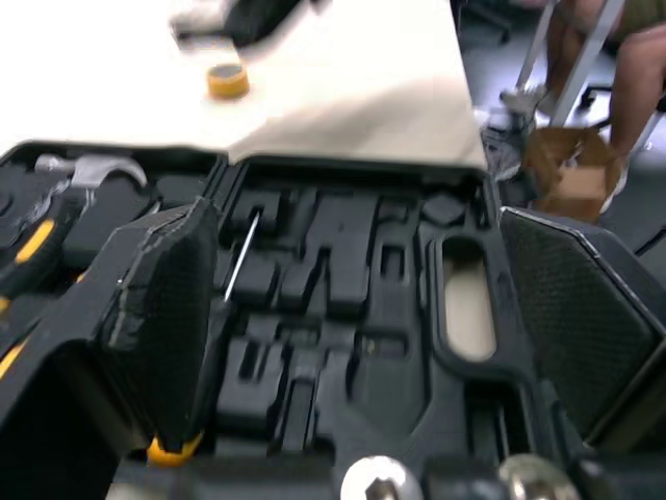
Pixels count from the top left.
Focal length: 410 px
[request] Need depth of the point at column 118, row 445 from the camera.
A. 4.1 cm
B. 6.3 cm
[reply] B.
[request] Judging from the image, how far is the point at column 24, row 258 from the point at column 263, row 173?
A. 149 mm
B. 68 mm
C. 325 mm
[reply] A.
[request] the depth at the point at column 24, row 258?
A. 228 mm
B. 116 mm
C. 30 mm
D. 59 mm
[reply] A.
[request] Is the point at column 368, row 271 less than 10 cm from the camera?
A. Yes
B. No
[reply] B.
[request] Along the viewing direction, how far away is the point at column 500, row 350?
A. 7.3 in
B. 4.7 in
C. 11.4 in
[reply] A.
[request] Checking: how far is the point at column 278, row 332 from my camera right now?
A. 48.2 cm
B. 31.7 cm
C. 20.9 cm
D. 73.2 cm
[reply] C.
